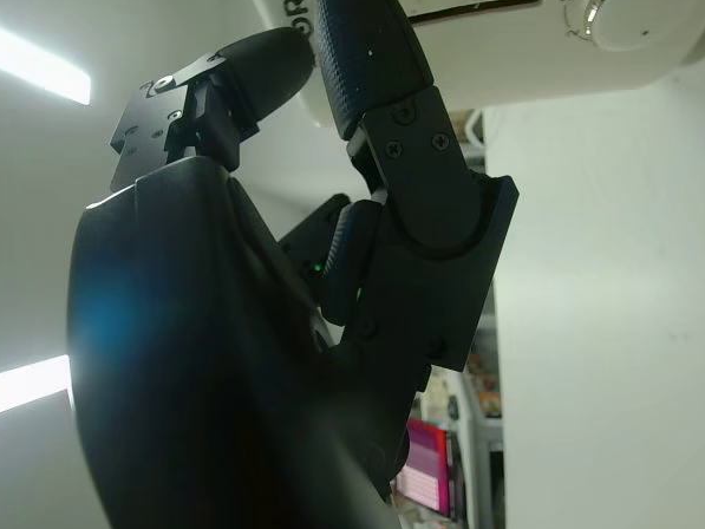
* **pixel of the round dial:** (x=632, y=6)
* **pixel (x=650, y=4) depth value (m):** 0.10
